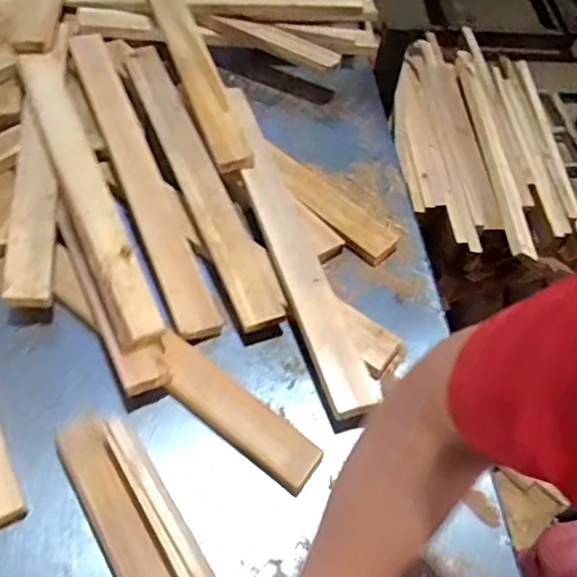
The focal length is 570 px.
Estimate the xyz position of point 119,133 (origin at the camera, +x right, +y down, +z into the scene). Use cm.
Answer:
(-23.9, -21.9, 83.0)

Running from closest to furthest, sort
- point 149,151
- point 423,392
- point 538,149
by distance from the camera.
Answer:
point 423,392, point 149,151, point 538,149

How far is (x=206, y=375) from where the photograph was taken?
0.623 metres

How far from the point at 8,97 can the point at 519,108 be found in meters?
1.066

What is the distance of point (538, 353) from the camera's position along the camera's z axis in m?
0.259

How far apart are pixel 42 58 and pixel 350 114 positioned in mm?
497

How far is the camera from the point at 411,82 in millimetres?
1246

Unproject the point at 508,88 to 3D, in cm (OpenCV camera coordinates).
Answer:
(52.2, -47.3, 138.1)

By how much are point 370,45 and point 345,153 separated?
1.024 feet

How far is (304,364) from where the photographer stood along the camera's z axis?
0.669 m

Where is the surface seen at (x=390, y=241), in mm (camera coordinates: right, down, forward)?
(140, -65, 792)

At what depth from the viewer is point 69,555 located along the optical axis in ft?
1.763

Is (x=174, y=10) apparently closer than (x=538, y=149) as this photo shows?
Yes

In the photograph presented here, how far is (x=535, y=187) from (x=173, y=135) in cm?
75.6

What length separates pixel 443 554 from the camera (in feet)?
1.780

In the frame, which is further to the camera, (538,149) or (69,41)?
(538,149)

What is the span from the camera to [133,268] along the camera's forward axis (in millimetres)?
672

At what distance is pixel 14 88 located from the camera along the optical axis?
85.5cm

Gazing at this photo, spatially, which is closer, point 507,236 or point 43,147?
point 43,147

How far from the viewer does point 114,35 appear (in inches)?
38.36

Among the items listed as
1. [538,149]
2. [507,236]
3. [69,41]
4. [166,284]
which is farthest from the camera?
[538,149]

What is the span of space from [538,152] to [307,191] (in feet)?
2.213

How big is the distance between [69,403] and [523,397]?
0.501 meters
